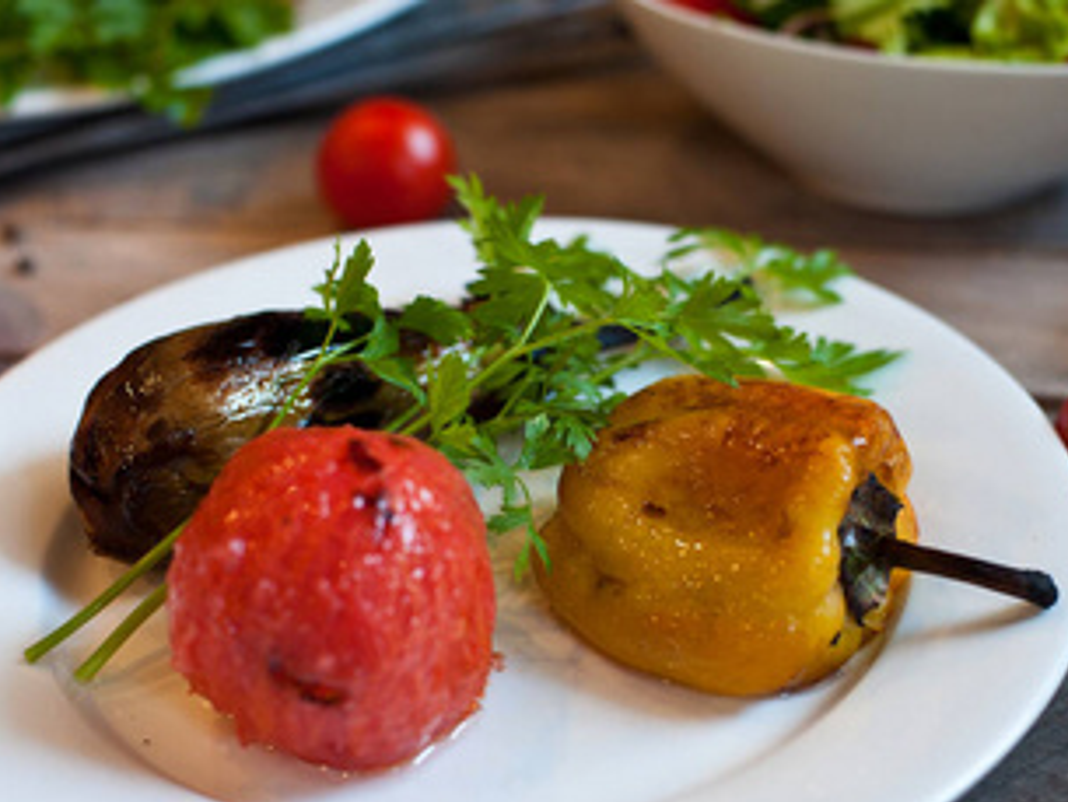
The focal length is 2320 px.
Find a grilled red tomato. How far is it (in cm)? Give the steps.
Location: (337, 597)
Endpoints: (288, 432), (383, 765)
Size in pixels = sqrt((383 - 288)^2 + (765 - 432)^2) = 346 px
Real size: about 6.7 cm
Distance = focal length * real size / size in pixels = 2320 * 6.7 / 346 = 44.9 cm
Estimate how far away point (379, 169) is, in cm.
70.2
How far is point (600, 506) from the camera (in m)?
0.505
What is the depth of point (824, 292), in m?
0.592
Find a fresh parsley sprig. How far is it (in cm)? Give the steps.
Location: (558, 344)
Endpoints: (26, 653), (838, 274)
Size in pixels = sqrt((838 - 26)^2 + (653 - 274)^2) = 896 px
Real size: about 20.4 cm
Distance = focal length * real size / size in pixels = 2320 * 20.4 / 896 = 52.8 cm
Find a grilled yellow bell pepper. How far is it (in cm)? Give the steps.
Location: (723, 534)
Endpoints: (562, 618), (898, 436)
Size in pixels = sqrt((898 - 562)^2 + (618 - 436)^2) = 382 px
Real size: about 8.2 cm
Distance = focal length * real size / size in pixels = 2320 * 8.2 / 382 = 49.8 cm
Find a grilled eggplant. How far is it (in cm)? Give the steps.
Location: (204, 418)
Endpoints: (71, 488), (411, 334)
Size in pixels = sqrt((411 - 71)^2 + (488 - 334)^2) = 373 px
Real size: about 8.2 cm
Distance = focal length * real size / size in pixels = 2320 * 8.2 / 373 = 51.0 cm
